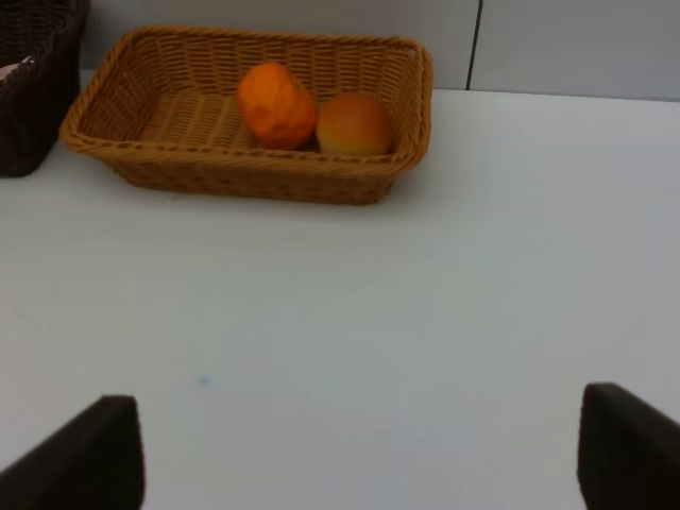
(1) Find out if the peach near (354,125) is farther than 8 in from the camera
True or false?
Solution: true
(2) Find out if pixel (129,75) is farther than 10 in from the camera
True or false?
Solution: true
(3) Find out if the tan basket near (255,175) is farther than 40 in from the camera
True or false?
Solution: false
